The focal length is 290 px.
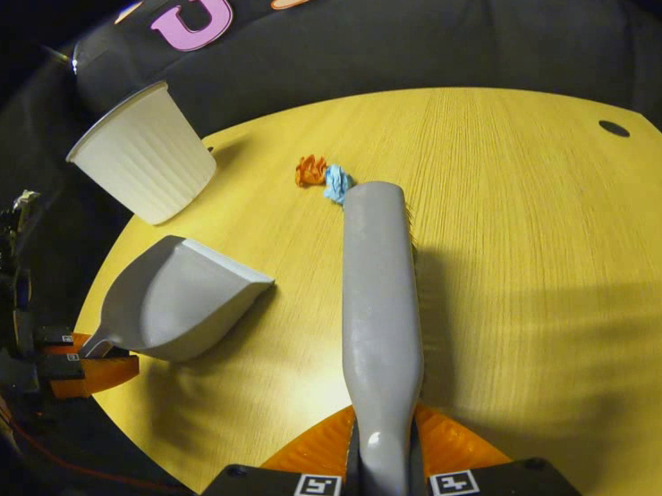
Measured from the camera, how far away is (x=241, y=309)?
0.901 ft

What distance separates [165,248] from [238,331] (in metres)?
0.23

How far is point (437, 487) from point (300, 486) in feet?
0.14

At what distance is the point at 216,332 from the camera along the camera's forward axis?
10.23 inches

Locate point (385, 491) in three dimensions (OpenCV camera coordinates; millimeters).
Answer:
(15, 105, 69)

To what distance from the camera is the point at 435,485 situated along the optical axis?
50mm

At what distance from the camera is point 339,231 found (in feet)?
1.05

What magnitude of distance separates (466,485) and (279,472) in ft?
0.19

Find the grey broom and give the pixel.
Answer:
(381, 303)

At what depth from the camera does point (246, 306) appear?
27.9cm

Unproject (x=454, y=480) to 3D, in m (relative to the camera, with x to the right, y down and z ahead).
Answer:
(0.033, 0.076, 0.050)

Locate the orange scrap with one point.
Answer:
[309, 170]

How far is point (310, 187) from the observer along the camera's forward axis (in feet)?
1.30

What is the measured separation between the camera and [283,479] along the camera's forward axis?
0.06m

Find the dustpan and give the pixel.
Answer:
(174, 299)

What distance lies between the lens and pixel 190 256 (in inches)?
15.45
